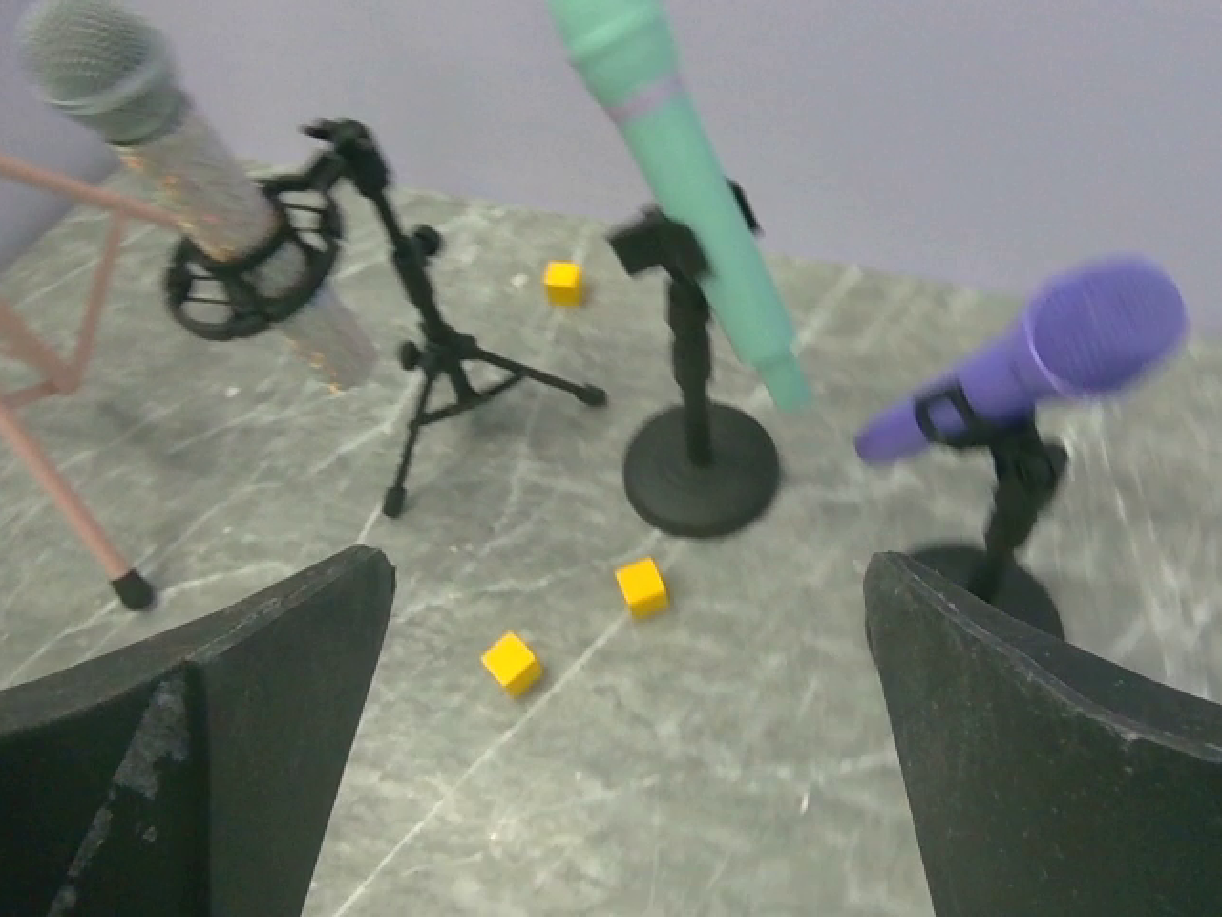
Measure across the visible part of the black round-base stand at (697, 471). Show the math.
Actual size: about 10.6 cm
Edges: (625, 479), (777, 464)
Size in pixels = sqrt((777 - 625)^2 + (479 - 464)^2) = 153 px
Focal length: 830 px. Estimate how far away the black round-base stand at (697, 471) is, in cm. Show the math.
Distance from the camera = focal length * actual size / size in pixels = 830 * 10.6 / 153 = 57.5 cm
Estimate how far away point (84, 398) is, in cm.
68.7
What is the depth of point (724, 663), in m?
0.51
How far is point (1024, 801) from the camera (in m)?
0.08
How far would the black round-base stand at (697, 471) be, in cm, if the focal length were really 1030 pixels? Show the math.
Distance from the camera = focal length * actual size / size in pixels = 1030 * 10.6 / 153 = 71.4 cm
